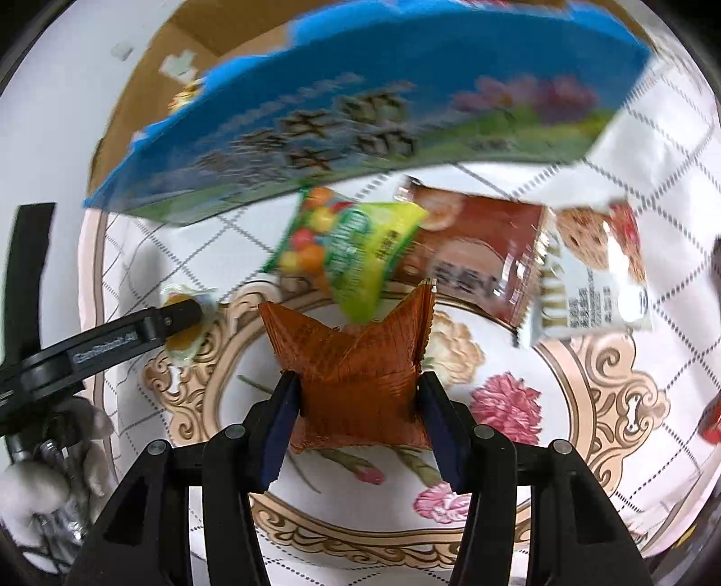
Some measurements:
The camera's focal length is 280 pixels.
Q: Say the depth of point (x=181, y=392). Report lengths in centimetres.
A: 15.8 cm
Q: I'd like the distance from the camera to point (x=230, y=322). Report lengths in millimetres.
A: 163 mm
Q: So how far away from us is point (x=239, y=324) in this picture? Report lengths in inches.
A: 6.3 in
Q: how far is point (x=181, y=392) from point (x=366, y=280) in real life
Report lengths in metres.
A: 0.147 m
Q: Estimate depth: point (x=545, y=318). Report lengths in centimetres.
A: 11.3 cm
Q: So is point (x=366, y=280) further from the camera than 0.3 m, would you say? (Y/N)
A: N
